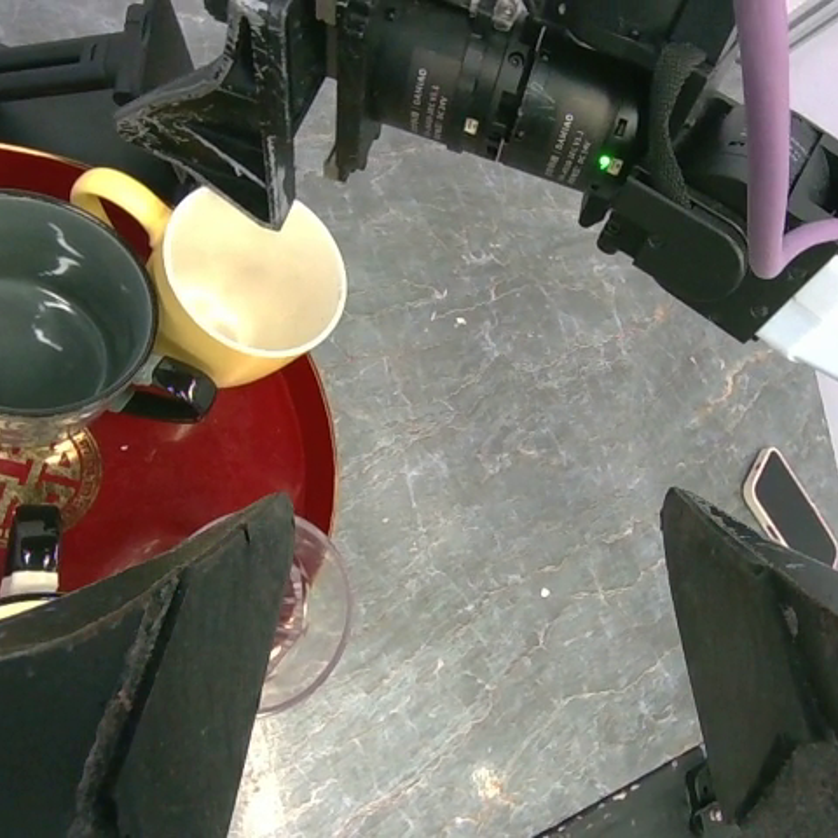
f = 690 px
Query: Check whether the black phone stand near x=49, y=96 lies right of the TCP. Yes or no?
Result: no
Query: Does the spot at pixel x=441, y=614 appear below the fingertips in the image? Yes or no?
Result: Yes.
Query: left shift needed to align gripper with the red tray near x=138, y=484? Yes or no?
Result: yes
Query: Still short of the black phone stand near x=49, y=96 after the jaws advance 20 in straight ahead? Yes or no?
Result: no
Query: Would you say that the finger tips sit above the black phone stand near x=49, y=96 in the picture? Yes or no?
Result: No.
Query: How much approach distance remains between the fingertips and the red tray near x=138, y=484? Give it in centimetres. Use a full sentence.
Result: The approach depth from the fingertips to the red tray near x=138, y=484 is about 11.5 cm.
